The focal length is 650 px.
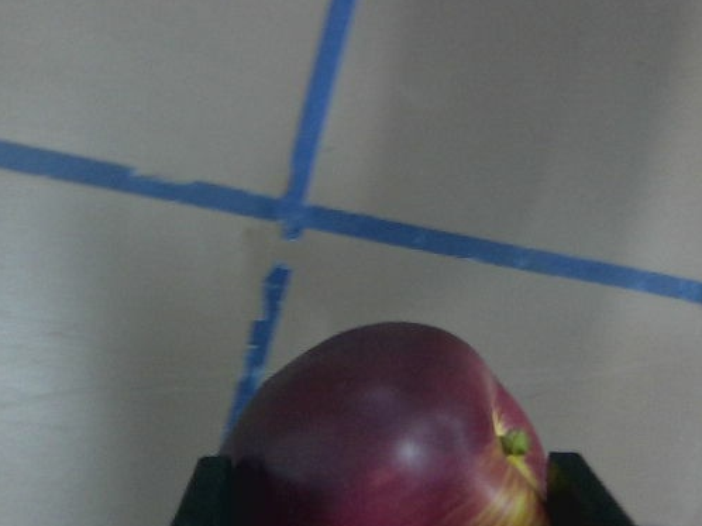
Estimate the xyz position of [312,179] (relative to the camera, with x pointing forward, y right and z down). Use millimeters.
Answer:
(260, -16, -33)

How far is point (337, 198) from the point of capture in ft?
0.868

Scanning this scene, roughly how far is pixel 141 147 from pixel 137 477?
14.0 centimetres

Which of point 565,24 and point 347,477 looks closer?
point 347,477

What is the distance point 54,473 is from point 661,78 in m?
0.305

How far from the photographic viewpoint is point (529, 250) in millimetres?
287

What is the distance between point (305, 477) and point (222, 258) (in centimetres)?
13.6

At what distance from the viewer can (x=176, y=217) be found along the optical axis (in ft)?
0.834

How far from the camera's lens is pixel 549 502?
5.85 inches

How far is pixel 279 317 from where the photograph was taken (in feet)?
0.896

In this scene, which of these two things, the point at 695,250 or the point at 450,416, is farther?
the point at 695,250

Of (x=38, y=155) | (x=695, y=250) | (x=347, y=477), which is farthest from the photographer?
(x=695, y=250)

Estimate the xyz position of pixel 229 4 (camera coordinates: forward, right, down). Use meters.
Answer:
(0.237, -0.045, -0.095)

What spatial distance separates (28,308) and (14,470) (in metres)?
0.071

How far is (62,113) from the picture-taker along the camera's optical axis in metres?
0.236

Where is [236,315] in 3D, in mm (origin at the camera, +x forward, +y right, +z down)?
(269, -47, 21)

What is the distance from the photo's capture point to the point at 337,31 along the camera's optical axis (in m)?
0.247

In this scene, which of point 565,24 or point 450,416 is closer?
point 450,416

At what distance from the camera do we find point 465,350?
165 millimetres

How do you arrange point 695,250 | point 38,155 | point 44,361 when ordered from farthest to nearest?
point 695,250 → point 44,361 → point 38,155

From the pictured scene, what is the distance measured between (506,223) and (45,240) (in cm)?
18.7

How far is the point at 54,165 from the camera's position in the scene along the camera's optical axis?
240 mm

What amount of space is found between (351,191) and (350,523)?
0.153m
